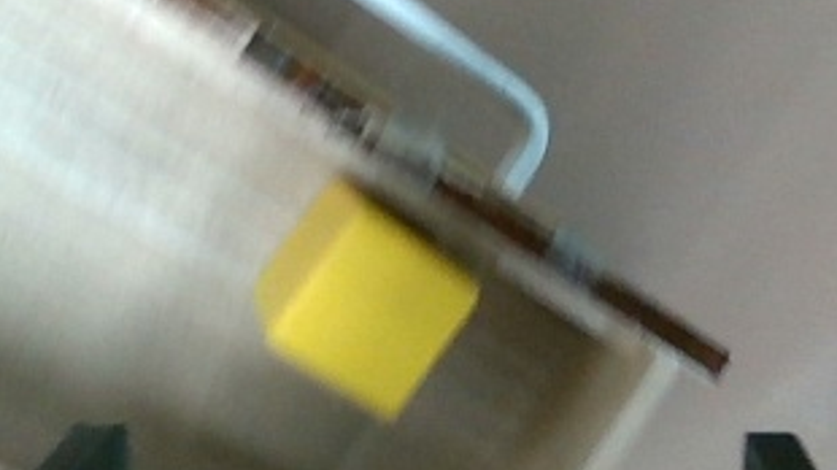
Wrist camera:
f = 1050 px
Can you estimate how wide the yellow block at (365,303) actually is?
a. 0.017 metres
b. 0.063 metres
c. 0.009 metres
d. 0.033 metres
b

